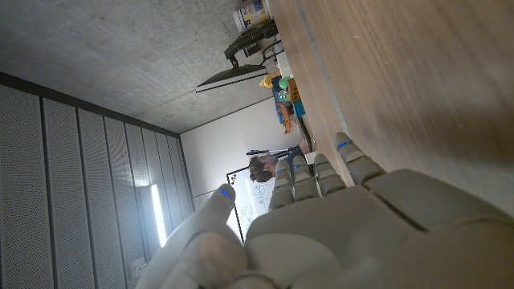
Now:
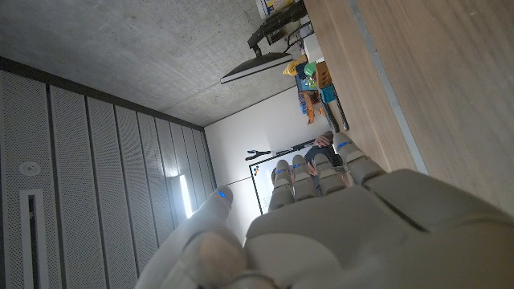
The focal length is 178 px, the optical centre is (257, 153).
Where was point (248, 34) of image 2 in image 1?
[226, 45]
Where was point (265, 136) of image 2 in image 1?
[244, 144]
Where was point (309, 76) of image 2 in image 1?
[283, 90]
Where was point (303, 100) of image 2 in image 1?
[281, 111]
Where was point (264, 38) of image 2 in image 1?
[241, 50]
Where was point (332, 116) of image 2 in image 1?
[305, 128]
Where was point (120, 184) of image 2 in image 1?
[80, 195]
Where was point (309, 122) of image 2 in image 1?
[286, 132]
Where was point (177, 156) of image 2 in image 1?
[149, 165]
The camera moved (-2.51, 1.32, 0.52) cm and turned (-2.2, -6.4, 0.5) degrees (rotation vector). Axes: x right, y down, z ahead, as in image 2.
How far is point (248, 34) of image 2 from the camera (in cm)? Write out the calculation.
In image 1: (226, 45)
Lens distortion: small, but non-square pixels can throw off triangulation
Depth by eye ≈ 137.0 cm
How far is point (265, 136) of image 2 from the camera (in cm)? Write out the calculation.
In image 1: (244, 144)
Lens distortion: small
With the camera's turn undone = (244, 144) rotated by (2.2, 6.4, -0.5) degrees = (264, 137)
Disparity in x = 264 − 265 = -1 px, too small to triangulate
Depth by eye ≈ 245.5 cm
